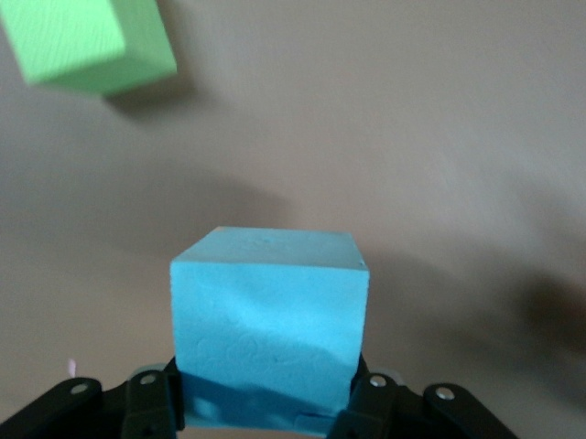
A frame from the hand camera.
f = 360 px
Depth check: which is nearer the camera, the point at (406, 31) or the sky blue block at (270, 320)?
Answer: Going with the sky blue block at (270, 320).
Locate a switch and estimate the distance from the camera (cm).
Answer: There isn't a switch in this view.
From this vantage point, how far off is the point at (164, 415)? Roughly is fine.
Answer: Maybe 9 centimeters.
